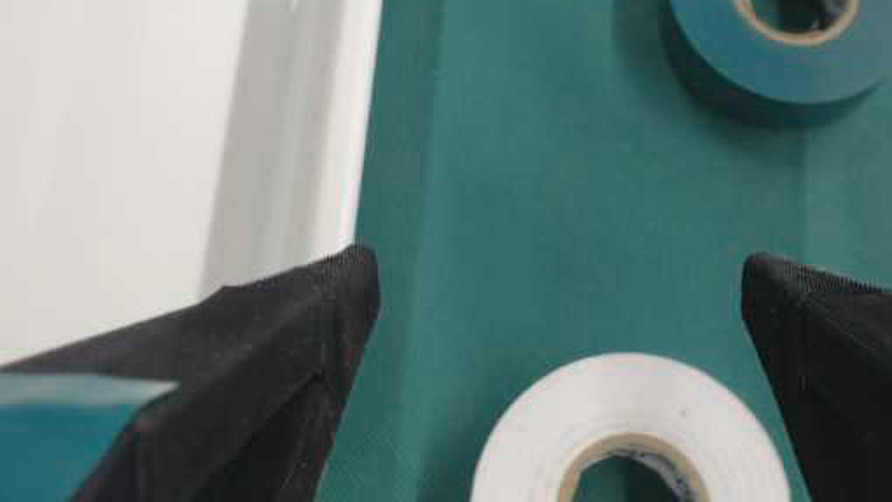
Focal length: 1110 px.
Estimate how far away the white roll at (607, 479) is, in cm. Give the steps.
True size: about 7.4 cm
Edge pixels: (474, 479), (786, 479)
Size in the image = 786 - 474 = 312 px
Depth = focal length * true size / size in the image = 1110 * 7.4 / 312 = 26.3 cm
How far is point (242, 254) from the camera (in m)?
0.282
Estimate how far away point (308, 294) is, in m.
0.138
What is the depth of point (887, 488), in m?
0.130
